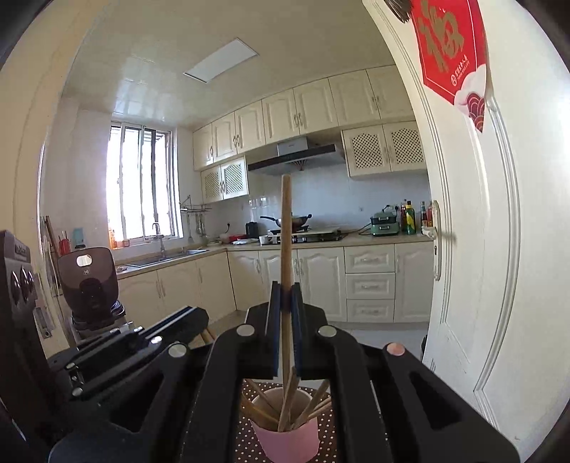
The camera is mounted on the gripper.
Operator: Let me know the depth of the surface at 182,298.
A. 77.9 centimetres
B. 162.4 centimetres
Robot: B. 162.4 centimetres
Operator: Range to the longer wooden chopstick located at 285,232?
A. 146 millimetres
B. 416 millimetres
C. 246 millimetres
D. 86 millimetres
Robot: A. 146 millimetres
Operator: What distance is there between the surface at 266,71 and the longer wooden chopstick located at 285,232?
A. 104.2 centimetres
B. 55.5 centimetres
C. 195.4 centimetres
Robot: C. 195.4 centimetres
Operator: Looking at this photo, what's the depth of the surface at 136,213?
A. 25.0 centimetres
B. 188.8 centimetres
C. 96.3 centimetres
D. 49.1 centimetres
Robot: B. 188.8 centimetres
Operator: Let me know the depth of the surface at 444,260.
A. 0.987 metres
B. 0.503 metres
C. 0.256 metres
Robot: B. 0.503 metres
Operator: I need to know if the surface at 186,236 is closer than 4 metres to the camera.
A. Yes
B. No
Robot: A. Yes
